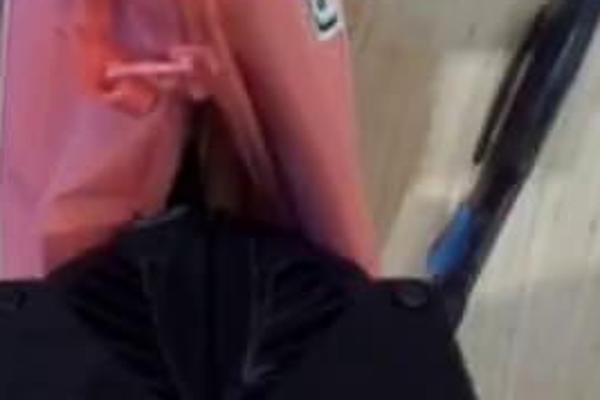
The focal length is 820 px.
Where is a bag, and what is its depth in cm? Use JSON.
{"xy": [176, 43], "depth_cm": 17.3}
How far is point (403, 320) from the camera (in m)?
0.144
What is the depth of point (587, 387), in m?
0.259
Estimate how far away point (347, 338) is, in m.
0.141
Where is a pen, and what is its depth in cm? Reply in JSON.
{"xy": [549, 55], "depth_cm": 22.1}
